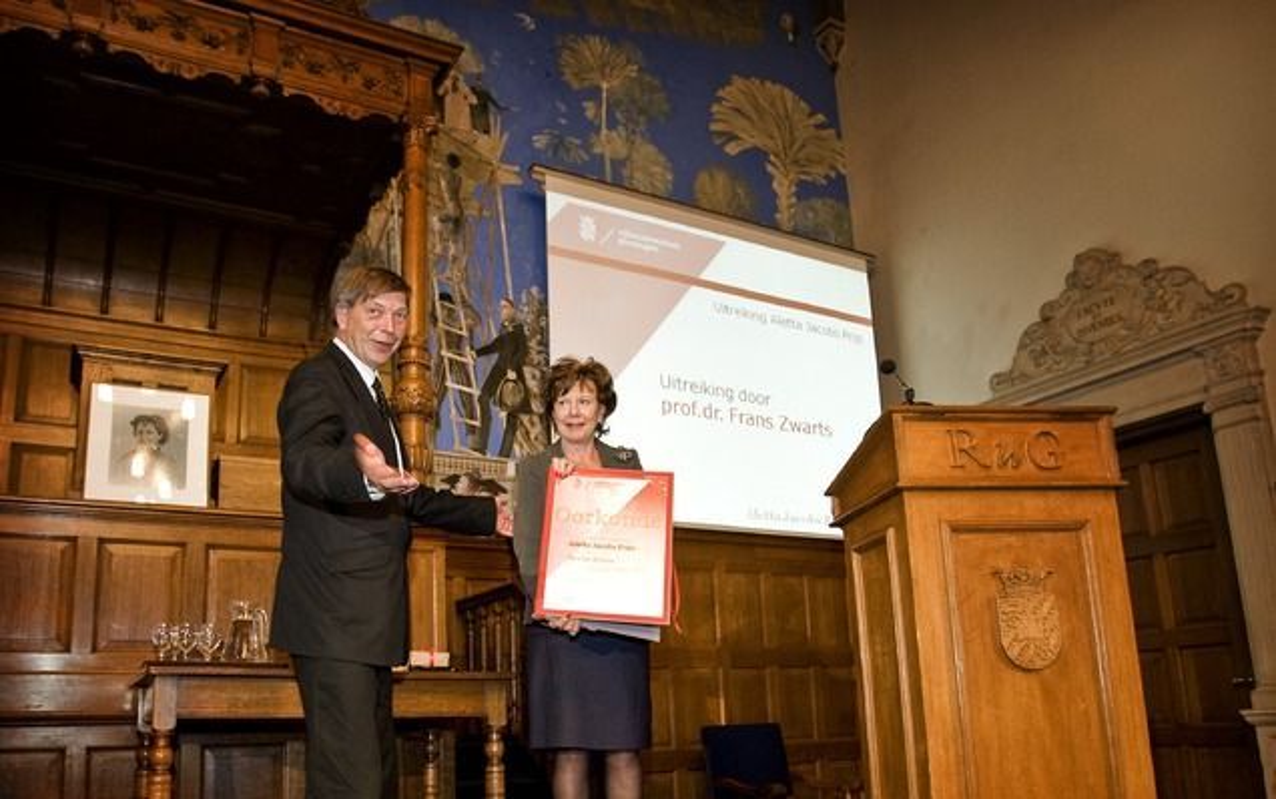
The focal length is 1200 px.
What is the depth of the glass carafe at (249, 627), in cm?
434.0
